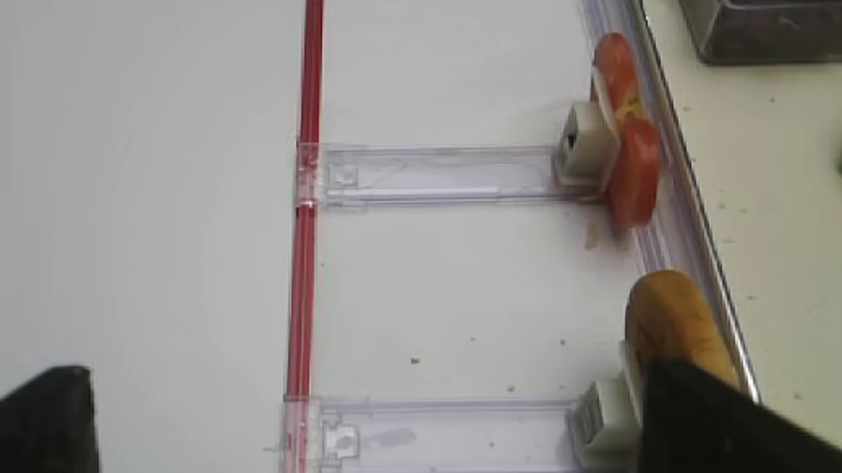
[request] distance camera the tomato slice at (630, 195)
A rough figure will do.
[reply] I'd say 0.34 m.
